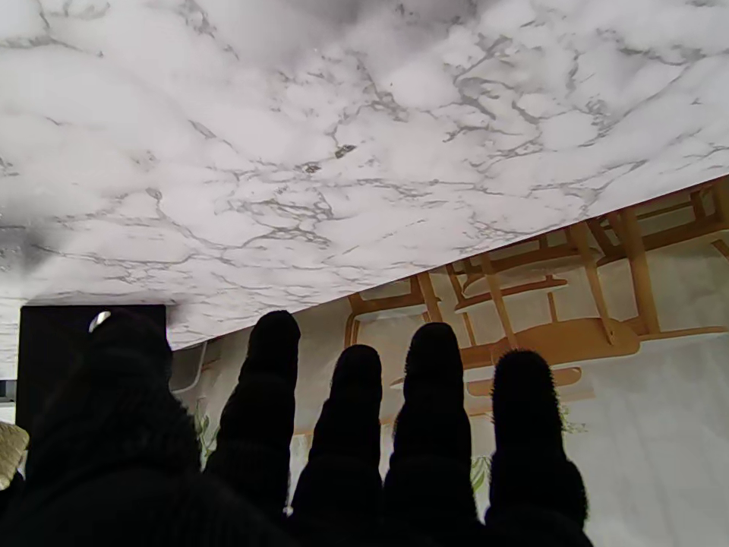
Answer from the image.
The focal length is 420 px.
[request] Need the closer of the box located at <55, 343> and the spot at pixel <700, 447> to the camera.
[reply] The box located at <55, 343>.
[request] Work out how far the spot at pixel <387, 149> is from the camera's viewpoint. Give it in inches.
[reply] 10.1 inches.
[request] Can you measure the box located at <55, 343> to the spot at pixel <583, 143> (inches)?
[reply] 20.0 inches.
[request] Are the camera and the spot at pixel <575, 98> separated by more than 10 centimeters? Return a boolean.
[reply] True
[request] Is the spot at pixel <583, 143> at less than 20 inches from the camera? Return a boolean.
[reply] True
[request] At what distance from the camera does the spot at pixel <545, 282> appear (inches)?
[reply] 24.4 inches.
